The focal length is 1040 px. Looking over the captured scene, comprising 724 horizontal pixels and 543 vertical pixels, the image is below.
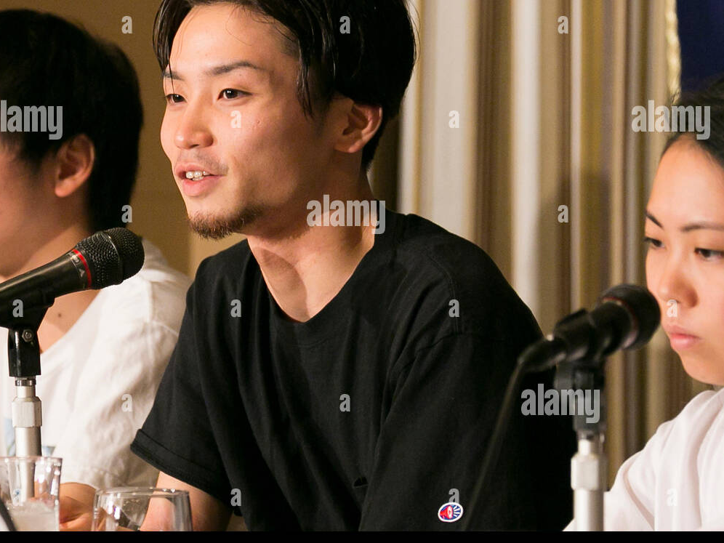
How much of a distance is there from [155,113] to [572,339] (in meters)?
1.57

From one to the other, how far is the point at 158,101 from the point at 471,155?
808mm

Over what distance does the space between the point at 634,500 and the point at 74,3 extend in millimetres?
1596

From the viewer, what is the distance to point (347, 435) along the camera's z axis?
128 cm

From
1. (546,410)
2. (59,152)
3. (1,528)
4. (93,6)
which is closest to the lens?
(1,528)

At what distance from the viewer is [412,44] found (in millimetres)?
1440

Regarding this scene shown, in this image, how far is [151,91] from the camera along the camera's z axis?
218cm

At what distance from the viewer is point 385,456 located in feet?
3.80

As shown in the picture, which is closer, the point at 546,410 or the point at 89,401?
the point at 546,410

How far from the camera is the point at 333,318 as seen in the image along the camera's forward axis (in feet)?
4.27

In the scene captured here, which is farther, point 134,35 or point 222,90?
point 134,35

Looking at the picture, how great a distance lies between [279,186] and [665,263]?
0.48 meters

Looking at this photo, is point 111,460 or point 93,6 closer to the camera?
point 111,460

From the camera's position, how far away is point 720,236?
115 centimetres

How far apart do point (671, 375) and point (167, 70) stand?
84 cm

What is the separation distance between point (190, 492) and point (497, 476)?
48 centimetres

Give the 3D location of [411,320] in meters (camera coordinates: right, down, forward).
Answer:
(0.06, 0.06, 1.21)

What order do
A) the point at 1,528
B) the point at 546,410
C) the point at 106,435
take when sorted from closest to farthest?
the point at 1,528 → the point at 546,410 → the point at 106,435

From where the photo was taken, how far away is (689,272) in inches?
46.1

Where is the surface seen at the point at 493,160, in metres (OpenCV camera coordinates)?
(0.21, -0.18, 1.68)

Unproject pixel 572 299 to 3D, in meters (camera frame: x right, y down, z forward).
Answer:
(0.33, 0.04, 1.61)

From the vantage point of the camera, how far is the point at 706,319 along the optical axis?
1.17 metres

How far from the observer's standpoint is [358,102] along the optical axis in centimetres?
140
